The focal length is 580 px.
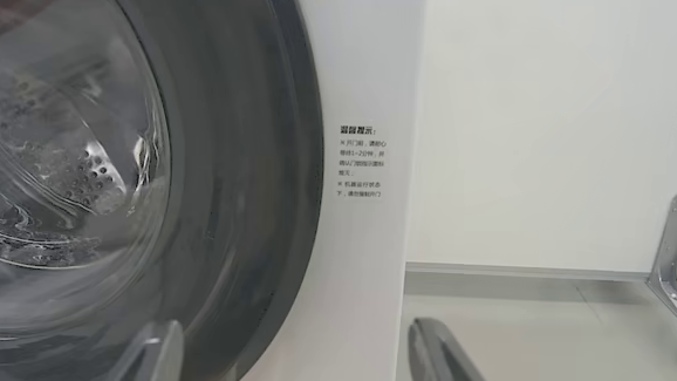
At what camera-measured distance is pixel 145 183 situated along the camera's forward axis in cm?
41.1

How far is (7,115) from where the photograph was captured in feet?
1.402

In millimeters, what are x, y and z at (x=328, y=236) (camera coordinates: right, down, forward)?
(-7, 31, 402)

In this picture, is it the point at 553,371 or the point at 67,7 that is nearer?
the point at 67,7

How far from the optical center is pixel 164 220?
1.291 feet

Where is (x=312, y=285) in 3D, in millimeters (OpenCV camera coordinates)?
(-19, 67, 413)

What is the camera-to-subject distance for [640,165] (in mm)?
1021

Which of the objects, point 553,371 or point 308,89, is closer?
point 308,89

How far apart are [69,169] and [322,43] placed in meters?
0.212

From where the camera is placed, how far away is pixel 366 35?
0.369 metres

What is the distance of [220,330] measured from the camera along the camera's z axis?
0.390m

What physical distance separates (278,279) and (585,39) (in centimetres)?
74.5

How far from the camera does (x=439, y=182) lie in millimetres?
985

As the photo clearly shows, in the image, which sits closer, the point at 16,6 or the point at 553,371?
the point at 16,6

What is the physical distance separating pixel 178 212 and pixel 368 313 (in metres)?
0.153

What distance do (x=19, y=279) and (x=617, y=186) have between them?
939mm

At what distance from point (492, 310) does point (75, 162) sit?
2.835 ft

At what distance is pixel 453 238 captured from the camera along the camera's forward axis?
1022 millimetres

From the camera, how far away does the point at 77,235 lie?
0.438 meters

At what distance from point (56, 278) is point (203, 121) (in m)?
0.179

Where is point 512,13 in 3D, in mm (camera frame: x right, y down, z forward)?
(249, -246, 917)
